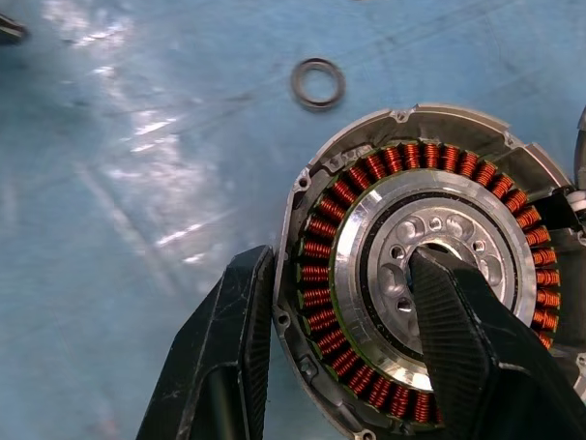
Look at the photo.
I wonder if the motor housing at column 391, row 279 is further away from the camera than the point at column 504, row 103. Reply YES or NO.

NO.

I wonder if the point at column 444, row 294 is further away from the camera than the point at column 198, row 144. Reply YES or NO.

NO.

I wonder if the point at column 91, row 10 is further away from the camera than the point at column 475, row 127. Reply YES or NO.

YES.

